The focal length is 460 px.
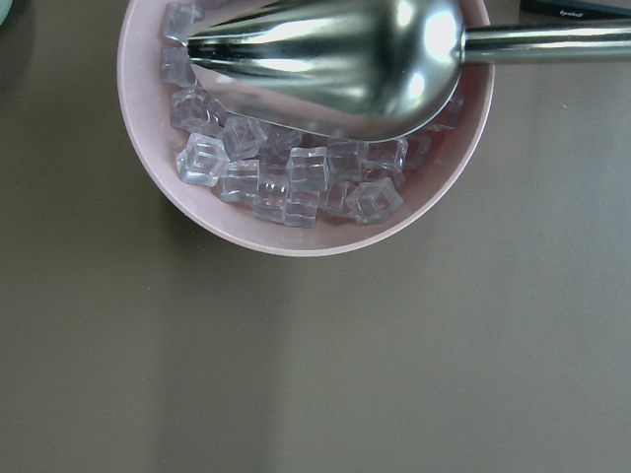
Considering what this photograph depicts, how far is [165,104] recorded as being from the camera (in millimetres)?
282

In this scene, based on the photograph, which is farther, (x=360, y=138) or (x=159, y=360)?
(x=159, y=360)

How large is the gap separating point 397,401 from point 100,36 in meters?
0.35

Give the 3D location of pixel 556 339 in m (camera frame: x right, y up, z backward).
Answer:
(0.176, -0.077, -0.335)

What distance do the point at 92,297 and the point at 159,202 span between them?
8.8 centimetres

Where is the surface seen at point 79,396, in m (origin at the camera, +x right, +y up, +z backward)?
(-0.180, -0.123, -0.345)

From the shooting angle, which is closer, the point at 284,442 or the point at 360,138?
the point at 360,138

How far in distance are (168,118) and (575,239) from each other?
295 millimetres

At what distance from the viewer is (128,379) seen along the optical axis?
0.34 meters

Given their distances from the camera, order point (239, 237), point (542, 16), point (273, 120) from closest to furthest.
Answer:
point (239, 237) → point (273, 120) → point (542, 16)

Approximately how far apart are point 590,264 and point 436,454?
18.0 centimetres

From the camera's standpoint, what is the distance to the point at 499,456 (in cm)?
33.7

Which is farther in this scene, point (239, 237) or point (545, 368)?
point (545, 368)

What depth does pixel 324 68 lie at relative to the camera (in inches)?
9.13

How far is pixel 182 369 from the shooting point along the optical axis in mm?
343

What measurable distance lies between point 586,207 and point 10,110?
435mm

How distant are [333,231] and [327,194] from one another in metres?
0.02

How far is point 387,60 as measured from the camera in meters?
0.22

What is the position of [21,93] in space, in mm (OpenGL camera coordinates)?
(-223, 107, -342)

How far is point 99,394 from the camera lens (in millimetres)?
345

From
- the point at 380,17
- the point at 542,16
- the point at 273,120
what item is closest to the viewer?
the point at 380,17

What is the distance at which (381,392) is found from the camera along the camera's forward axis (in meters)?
0.34

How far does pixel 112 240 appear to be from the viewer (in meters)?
0.34
